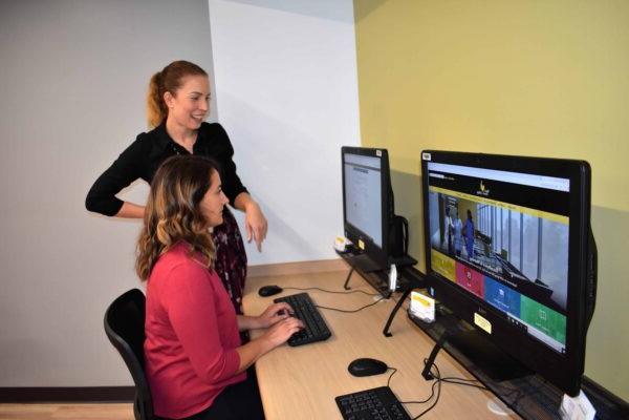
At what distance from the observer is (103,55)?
8.13 ft

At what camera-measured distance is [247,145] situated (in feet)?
7.73

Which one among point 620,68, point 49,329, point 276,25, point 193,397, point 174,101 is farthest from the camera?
point 49,329

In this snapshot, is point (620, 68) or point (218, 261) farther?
point (218, 261)

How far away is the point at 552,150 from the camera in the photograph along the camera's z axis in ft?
3.59

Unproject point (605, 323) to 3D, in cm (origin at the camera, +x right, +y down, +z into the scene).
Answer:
(61, 24, 102)

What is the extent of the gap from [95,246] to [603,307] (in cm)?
246

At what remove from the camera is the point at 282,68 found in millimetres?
2316

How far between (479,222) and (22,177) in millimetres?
2495

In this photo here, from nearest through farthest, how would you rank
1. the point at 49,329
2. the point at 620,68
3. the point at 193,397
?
the point at 620,68 → the point at 193,397 → the point at 49,329

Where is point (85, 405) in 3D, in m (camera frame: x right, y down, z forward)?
(-1.35, 1.15, 2.84)

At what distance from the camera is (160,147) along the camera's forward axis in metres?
1.92

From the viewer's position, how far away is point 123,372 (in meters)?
2.84

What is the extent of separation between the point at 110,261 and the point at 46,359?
2.39ft

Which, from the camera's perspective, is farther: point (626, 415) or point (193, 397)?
point (193, 397)

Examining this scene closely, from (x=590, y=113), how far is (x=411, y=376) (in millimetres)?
726

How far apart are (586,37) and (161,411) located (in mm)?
1437

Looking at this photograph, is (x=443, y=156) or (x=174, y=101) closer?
(x=443, y=156)

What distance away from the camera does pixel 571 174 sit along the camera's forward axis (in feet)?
2.46

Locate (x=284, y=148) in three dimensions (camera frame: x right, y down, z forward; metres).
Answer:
(-0.15, -0.30, 2.37)

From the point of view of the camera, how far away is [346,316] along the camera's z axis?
1656 millimetres

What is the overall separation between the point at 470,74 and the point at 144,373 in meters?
1.25

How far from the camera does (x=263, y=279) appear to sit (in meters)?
2.27
